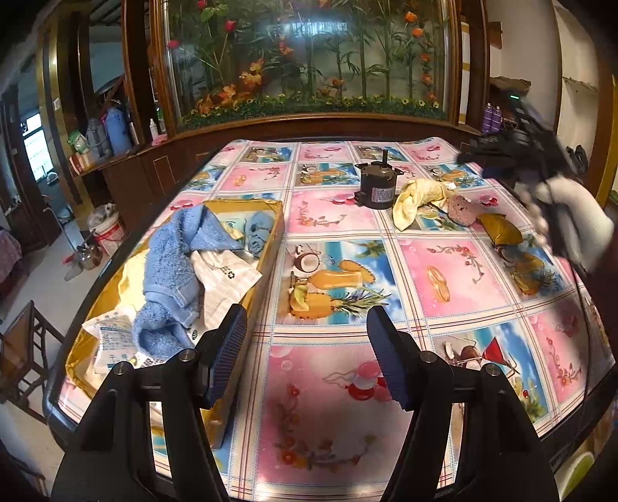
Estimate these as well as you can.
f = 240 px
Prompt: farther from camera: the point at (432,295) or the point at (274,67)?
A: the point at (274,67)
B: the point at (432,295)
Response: A: the point at (274,67)

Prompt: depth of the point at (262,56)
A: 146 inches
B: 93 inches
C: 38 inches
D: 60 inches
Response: C: 38 inches

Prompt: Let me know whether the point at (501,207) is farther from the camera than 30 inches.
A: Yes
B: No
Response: B: No

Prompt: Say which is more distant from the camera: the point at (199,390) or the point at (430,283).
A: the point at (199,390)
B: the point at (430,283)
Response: B: the point at (430,283)

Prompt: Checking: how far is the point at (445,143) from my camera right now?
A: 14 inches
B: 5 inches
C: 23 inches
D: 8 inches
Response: C: 23 inches

